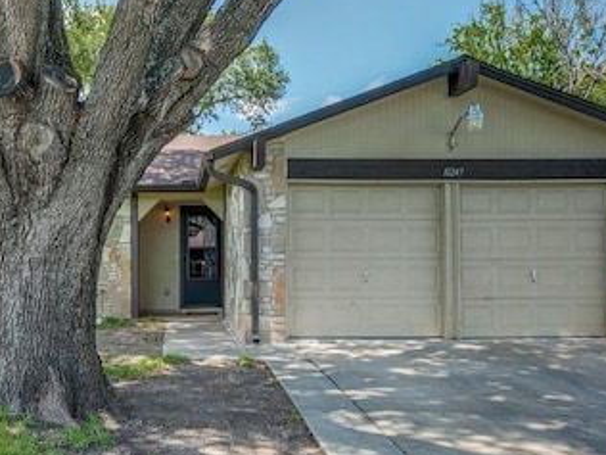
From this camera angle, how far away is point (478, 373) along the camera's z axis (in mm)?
6759

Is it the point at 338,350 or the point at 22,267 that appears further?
the point at 338,350

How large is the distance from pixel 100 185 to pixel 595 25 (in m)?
18.6

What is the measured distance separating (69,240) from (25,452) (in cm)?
149

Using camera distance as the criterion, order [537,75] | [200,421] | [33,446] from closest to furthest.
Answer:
1. [33,446]
2. [200,421]
3. [537,75]

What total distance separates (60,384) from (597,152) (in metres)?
8.14

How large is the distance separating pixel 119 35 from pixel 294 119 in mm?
4323

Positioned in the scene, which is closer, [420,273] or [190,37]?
[190,37]

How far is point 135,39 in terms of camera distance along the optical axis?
4.14 m

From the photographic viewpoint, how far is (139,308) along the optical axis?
38.9ft

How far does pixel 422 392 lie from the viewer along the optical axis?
19.2 feet

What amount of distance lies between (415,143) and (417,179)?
524mm

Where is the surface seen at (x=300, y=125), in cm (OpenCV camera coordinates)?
(-10, -139, 842)

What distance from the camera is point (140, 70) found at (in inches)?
165

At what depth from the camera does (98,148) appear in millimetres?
4165

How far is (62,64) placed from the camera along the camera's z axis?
14.6ft

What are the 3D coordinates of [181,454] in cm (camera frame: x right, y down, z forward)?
(-81, 150, 382)

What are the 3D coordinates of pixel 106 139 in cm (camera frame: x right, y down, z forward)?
(-143, -64, 417)

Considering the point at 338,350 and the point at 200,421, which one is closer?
the point at 200,421

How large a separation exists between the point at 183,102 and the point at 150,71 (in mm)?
332

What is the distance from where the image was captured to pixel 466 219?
359 inches

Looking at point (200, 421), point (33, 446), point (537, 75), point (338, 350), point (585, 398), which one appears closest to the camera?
point (33, 446)

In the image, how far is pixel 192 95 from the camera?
14.7 ft
